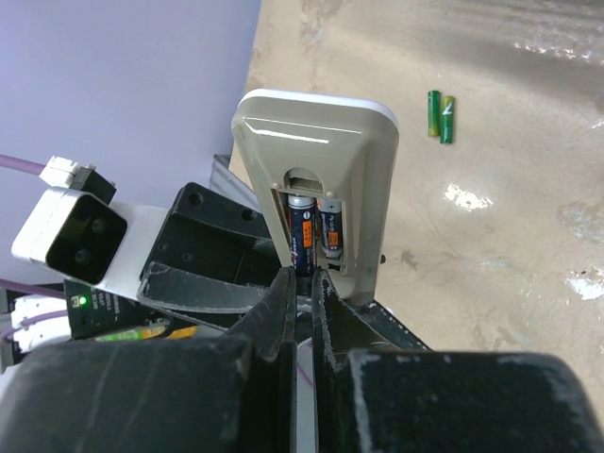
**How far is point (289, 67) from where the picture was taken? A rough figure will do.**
53 centimeters

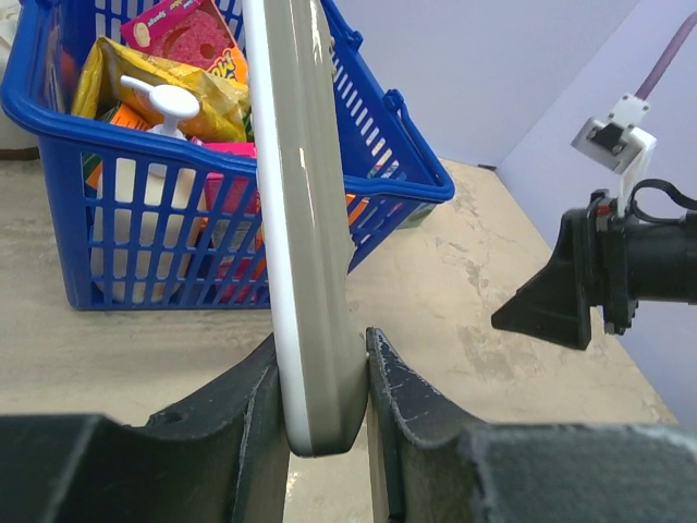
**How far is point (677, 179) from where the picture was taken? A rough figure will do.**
72 centimeters

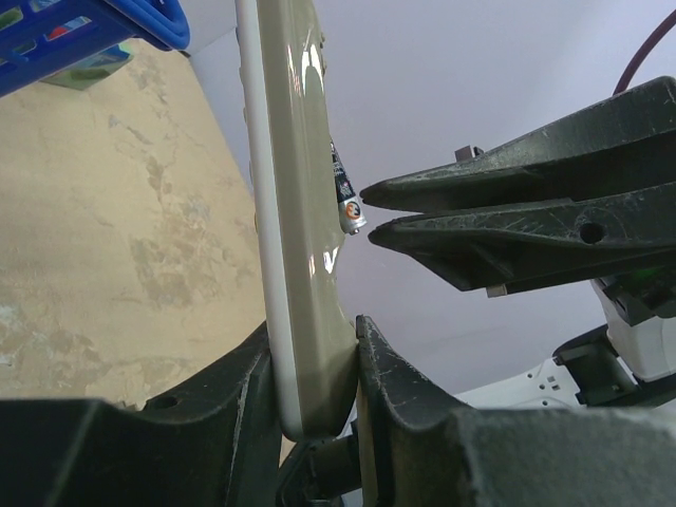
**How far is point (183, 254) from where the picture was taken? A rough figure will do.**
49 centimeters

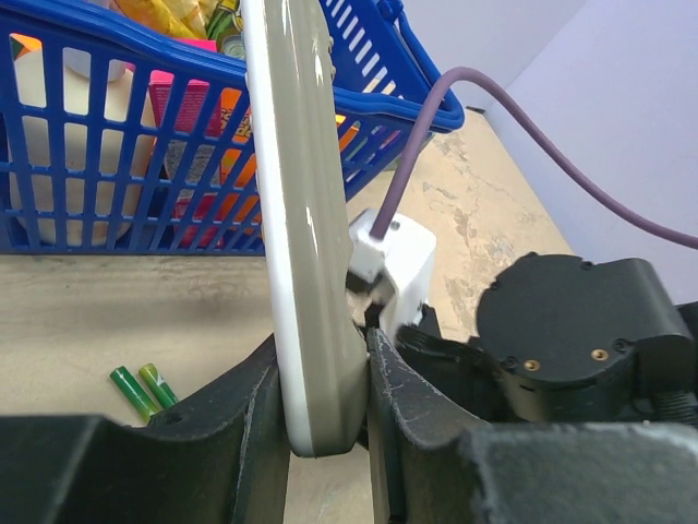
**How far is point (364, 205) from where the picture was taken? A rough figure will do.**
52 centimeters

